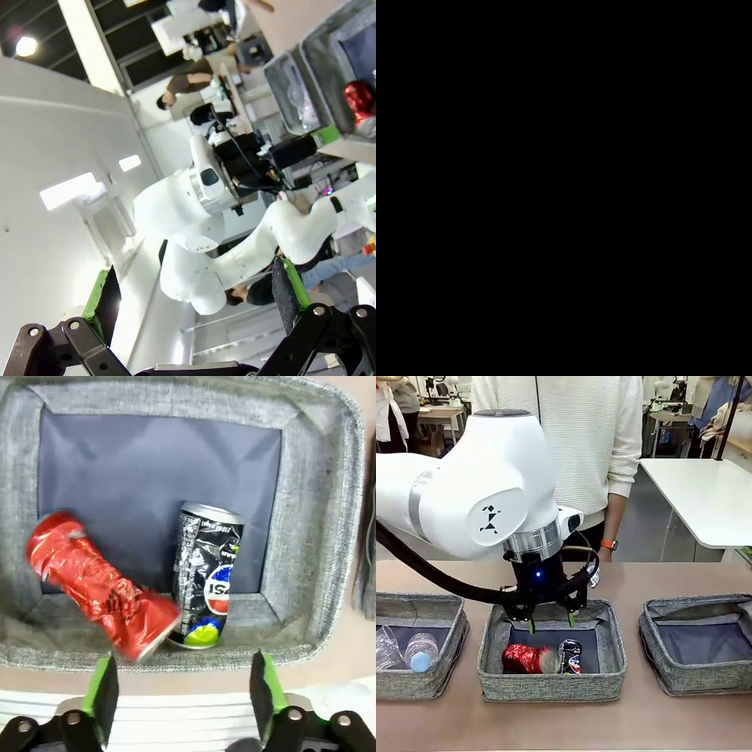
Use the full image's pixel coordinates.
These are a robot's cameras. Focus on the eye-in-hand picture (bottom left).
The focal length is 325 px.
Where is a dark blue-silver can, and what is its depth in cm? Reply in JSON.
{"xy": [206, 577], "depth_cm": 24.5}
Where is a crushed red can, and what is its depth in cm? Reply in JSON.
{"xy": [100, 586], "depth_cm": 24.0}
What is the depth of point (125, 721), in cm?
52.7
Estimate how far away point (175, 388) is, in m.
0.225
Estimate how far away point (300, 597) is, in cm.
28.2
